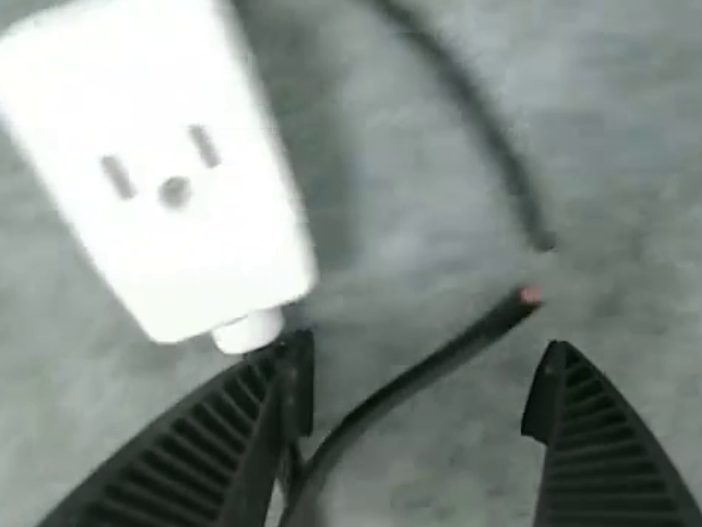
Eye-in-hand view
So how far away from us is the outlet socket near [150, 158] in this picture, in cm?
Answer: It's about 8.9 cm away.
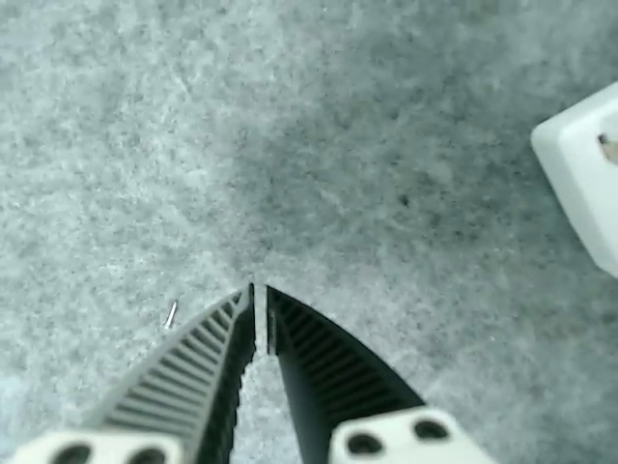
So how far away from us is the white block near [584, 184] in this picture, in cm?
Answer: It's about 10.9 cm away.
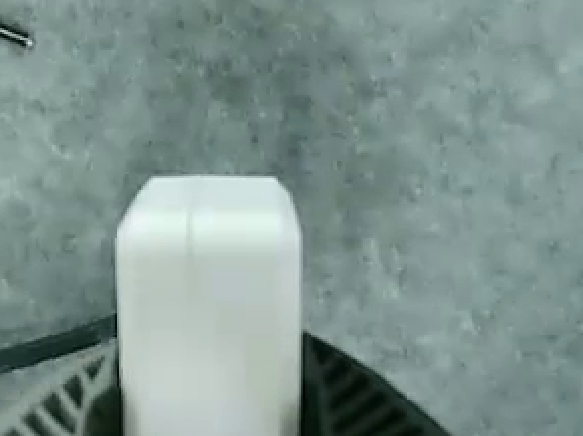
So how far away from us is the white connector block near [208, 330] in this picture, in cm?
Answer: It's about 10.9 cm away.
